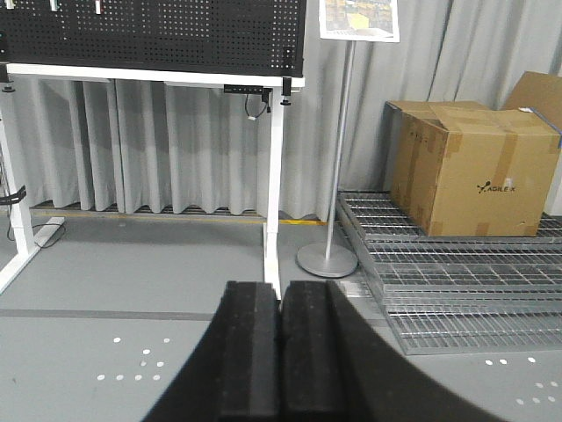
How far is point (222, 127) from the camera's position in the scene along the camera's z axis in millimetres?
2222

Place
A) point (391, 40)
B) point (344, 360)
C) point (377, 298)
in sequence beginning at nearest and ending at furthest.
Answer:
point (344, 360) < point (391, 40) < point (377, 298)

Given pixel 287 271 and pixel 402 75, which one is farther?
pixel 402 75

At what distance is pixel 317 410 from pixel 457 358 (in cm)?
159.8

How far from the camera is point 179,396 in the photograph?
0.252ft

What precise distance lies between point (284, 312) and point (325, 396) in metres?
0.030

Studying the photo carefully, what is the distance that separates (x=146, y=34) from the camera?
53.52 inches

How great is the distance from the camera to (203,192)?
7.642 ft

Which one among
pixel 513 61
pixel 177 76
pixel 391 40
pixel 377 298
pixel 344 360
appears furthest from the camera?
pixel 513 61

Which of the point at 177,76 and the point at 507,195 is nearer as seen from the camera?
the point at 177,76

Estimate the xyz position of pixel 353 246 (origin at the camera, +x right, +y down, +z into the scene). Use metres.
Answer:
(0.350, 0.228, 2.059)

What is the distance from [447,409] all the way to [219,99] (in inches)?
85.62

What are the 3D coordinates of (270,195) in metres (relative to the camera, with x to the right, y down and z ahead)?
(-0.040, -0.011, 1.827)

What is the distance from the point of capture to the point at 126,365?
136.6cm

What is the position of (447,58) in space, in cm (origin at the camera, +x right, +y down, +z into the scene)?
(85.9, -71.6, 223.9)

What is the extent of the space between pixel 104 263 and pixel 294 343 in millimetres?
1969

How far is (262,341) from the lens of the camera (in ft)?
0.316

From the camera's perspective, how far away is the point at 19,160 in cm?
179.7

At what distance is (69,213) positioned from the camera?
2.300 metres

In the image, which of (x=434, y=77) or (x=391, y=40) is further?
(x=434, y=77)

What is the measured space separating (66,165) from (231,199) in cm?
86.6

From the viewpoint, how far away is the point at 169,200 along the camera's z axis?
236.9 cm

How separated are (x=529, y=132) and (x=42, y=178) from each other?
7.590 ft
